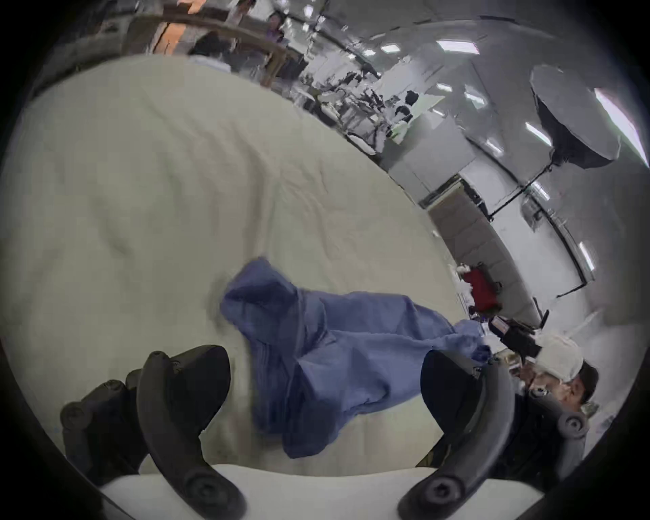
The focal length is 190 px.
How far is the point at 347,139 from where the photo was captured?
2.559 m

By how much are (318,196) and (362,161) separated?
551 mm

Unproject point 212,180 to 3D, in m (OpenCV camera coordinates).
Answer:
(-0.114, -0.080, 0.162)

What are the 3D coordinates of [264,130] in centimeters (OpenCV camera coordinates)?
(-11.5, -24.6, 30.0)

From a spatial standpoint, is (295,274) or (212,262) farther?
(295,274)

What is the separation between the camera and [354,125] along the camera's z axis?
306.3 cm

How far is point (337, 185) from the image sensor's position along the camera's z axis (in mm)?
370

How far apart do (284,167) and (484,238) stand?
1.272 m

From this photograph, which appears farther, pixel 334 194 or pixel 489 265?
pixel 489 265

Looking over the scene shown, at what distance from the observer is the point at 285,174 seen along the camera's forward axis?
0.256 meters

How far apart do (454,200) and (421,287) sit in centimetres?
119.1

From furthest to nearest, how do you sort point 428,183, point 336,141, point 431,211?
point 428,183
point 431,211
point 336,141

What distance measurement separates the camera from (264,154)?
25.1 cm

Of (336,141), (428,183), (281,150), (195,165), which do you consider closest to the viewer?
(195,165)

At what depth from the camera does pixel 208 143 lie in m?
0.182

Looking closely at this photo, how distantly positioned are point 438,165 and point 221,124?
3.687 m

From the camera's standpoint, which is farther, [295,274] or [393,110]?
[393,110]

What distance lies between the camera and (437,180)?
3043mm

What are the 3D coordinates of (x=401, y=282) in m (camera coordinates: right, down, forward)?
(0.140, 0.040, 0.336)

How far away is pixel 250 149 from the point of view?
0.769 feet

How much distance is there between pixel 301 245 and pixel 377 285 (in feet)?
0.427

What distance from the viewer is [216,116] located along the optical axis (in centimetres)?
22.2

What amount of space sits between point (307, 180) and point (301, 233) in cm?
12.6
